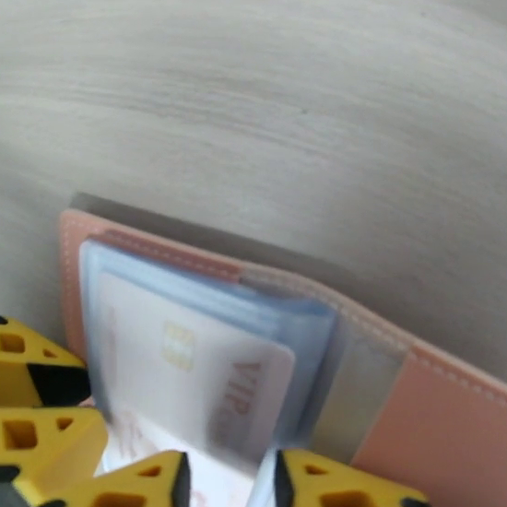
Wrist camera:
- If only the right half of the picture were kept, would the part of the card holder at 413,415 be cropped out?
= no
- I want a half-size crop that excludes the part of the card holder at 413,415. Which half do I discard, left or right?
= right
